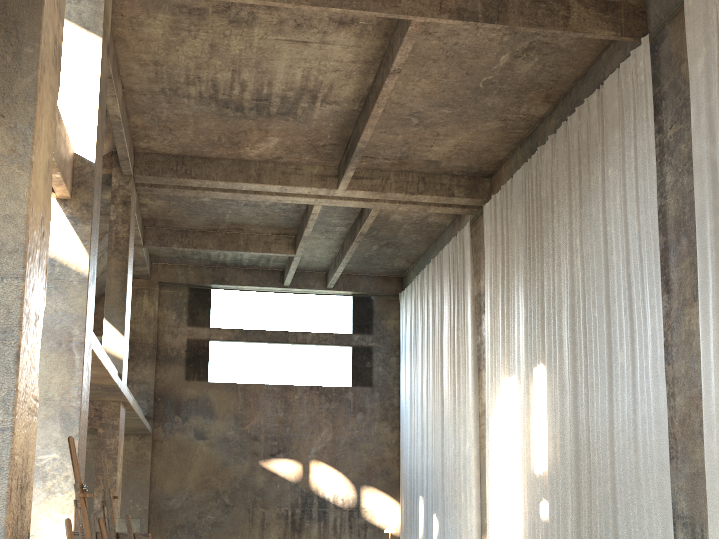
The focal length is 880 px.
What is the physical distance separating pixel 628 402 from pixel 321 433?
16320mm

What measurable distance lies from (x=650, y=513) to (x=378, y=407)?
55.4 ft

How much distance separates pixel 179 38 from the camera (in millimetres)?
15015

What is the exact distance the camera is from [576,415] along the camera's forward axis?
584 inches

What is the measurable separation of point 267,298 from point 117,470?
132ft

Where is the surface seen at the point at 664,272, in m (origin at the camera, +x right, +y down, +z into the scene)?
(4.35, 0.06, 12.74)

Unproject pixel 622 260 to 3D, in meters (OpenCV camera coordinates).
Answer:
(4.02, -0.12, 13.64)

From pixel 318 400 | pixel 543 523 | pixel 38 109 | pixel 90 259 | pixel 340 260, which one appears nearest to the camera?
pixel 38 109

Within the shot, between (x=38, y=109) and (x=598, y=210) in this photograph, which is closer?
(x=38, y=109)

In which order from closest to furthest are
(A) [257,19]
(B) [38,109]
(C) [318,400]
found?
(B) [38,109], (A) [257,19], (C) [318,400]

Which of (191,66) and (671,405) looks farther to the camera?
(191,66)

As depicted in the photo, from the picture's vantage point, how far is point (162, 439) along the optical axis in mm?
27195

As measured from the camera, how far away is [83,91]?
12.1 meters

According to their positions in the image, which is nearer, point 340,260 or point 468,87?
point 468,87

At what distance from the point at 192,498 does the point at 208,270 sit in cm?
732

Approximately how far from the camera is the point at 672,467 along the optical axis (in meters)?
12.0

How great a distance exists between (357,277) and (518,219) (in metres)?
11.5

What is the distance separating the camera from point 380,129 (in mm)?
18420

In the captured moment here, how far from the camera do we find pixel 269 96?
55.8 ft

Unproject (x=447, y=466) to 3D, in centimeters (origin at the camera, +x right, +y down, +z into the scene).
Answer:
(227, 507, 2232)

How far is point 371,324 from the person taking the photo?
29.4 meters

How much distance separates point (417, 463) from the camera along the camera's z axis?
25378 mm

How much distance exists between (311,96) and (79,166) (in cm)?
621
